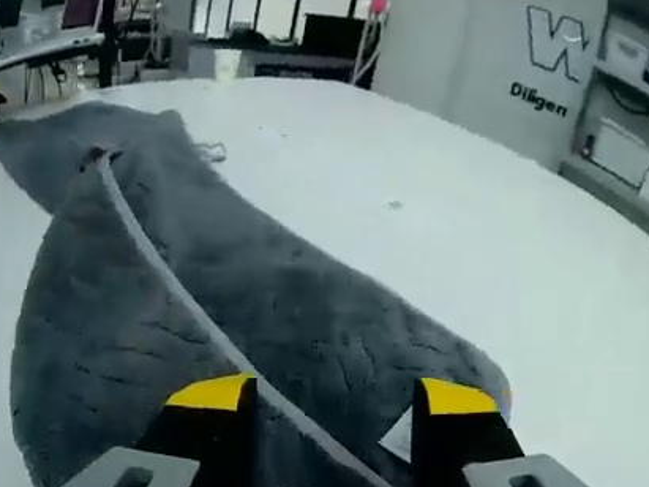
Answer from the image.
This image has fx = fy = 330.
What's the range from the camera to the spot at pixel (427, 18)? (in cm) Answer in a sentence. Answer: The estimated depth of the spot at pixel (427, 18) from the camera is 208.1 cm.
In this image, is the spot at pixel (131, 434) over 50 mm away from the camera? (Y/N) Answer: Y
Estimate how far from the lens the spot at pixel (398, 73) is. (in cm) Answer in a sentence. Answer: The estimated depth of the spot at pixel (398, 73) from the camera is 241.6 cm.
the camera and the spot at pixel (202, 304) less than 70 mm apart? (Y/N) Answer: N
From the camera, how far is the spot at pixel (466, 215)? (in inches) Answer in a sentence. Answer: Seen from the camera, the spot at pixel (466, 215) lies at a depth of 13.6 in.
